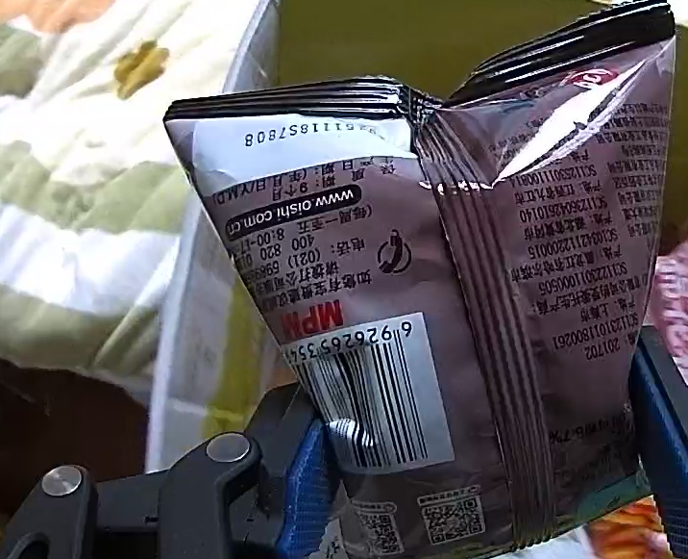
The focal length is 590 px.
The depth of the surface at (x=94, y=113) is 52cm.
The depth of the surface at (x=161, y=91) minus the depth of the surface at (x=386, y=241) comes out to 44cm.
The scene depth at the surface at (x=465, y=263) is 9cm.
Relative to the camera, the surface at (x=466, y=255) sits at a depth of 9cm.
Measured from the camera, the surface at (x=244, y=123) is 9cm away.
